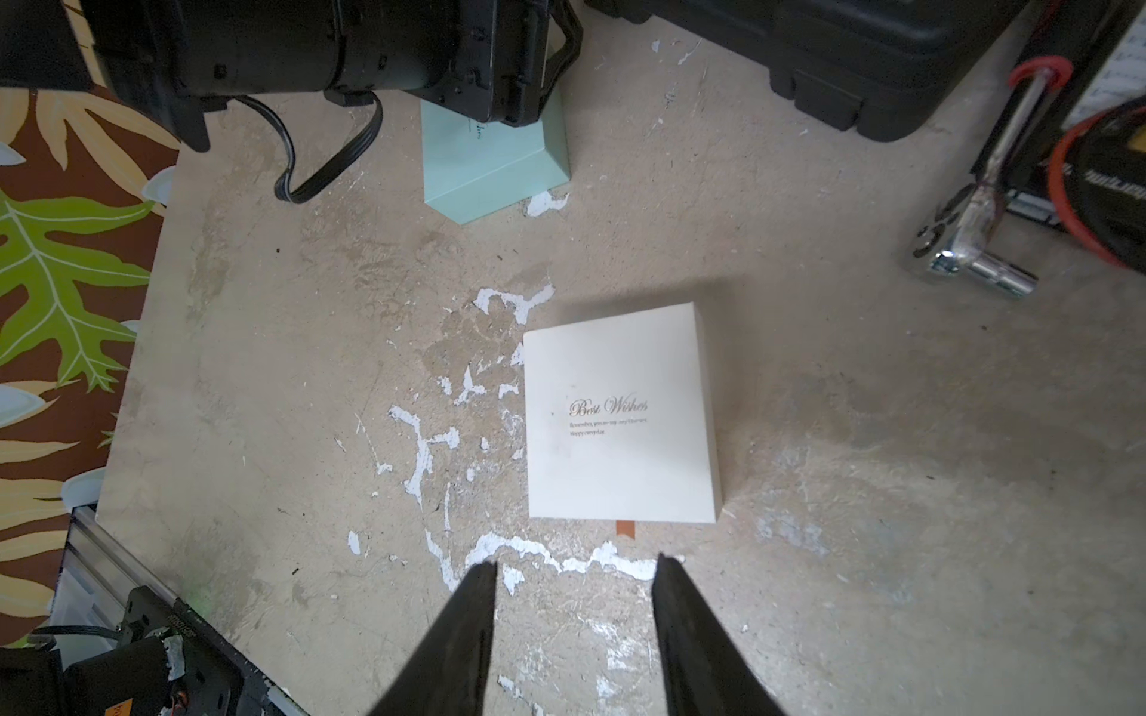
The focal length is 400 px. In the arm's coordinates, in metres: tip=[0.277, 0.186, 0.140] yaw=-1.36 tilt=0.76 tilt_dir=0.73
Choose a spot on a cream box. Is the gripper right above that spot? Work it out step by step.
Cream box: at (618, 406)
Where the gripper would land: (662, 515)
Gap right in the image ≈ -0.019 m
Gap up in the image ≈ 0.046 m
Image right, in the arm's axes = (cos(yaw), sin(yaw)) = (cos(-1.36), sin(-1.36)) = (0.209, -0.978)
Image up, in the arm's axes = (-sin(yaw), cos(yaw)) = (0.978, 0.209)
Move = gap right × image right + gap up × image up = -0.019 × (0.209, -0.978) + 0.046 × (0.978, 0.209) = (0.041, 0.028) m
Goal = tip + move = (0.277, 0.186) + (0.041, 0.028) = (0.318, 0.214) m
Distance to move = √(0.041² + 0.028²) = 0.050 m
Lined up (within 0.02 m)? 0.050 ≥ 0.02, so no
